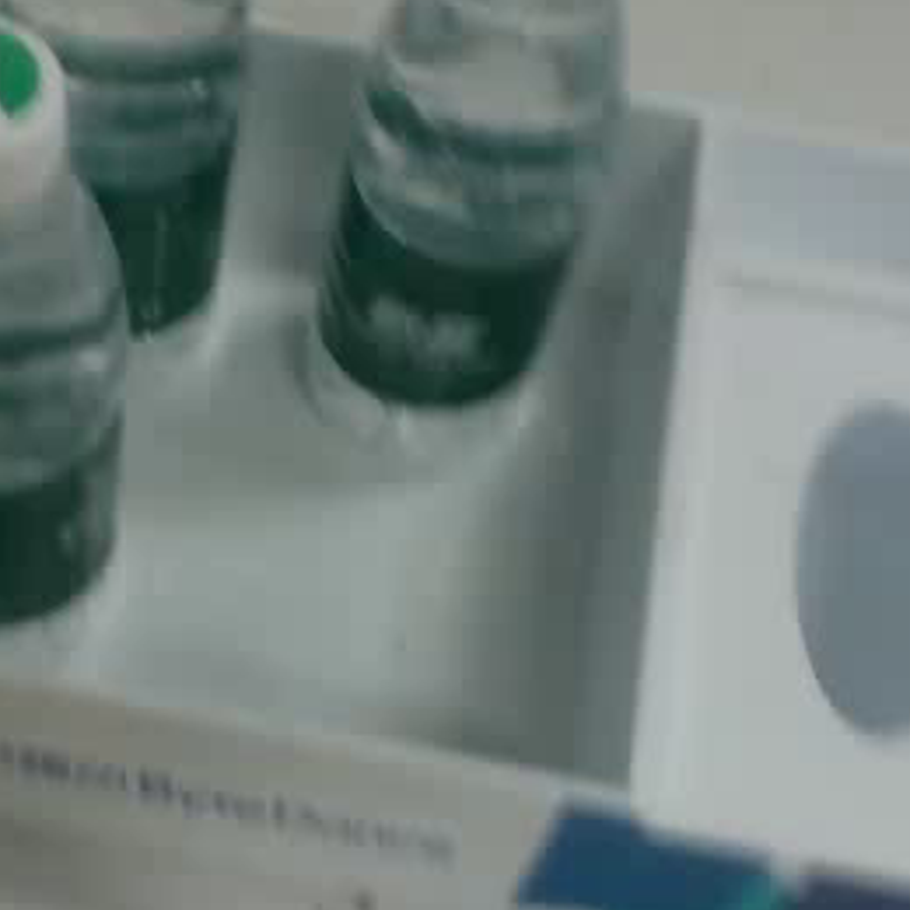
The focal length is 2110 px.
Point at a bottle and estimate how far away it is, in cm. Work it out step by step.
Pixel: (498, 71)
Edge pixels: (361, 96), (604, 162)
Span in the image = √((604 - 361)² + (162 - 96)²) = 252 px
Actual span ≈ 5.6 cm
Depth = focal length · actual span / span in the image = 2110 · 5.6 / 252 = 46.9 cm
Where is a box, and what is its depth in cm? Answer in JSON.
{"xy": [715, 670], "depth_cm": 48.3}
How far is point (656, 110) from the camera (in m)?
0.546
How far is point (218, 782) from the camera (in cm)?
47.4
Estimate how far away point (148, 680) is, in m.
0.534
